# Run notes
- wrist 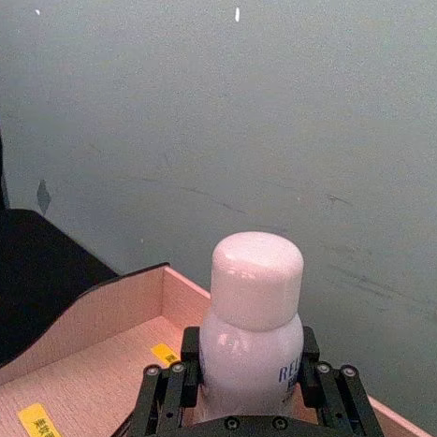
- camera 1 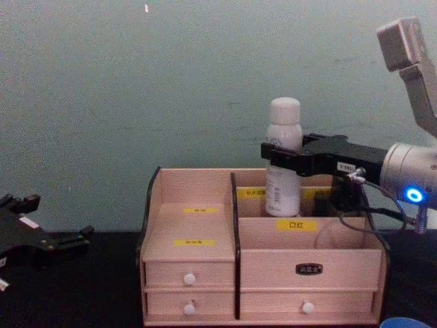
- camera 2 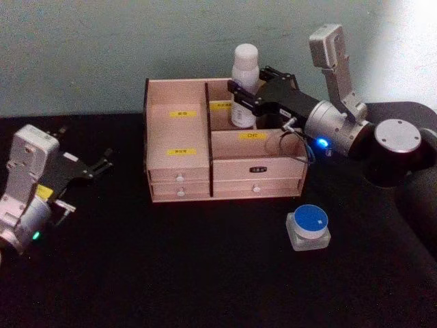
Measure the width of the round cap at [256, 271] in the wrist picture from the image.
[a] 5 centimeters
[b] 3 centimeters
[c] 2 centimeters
b
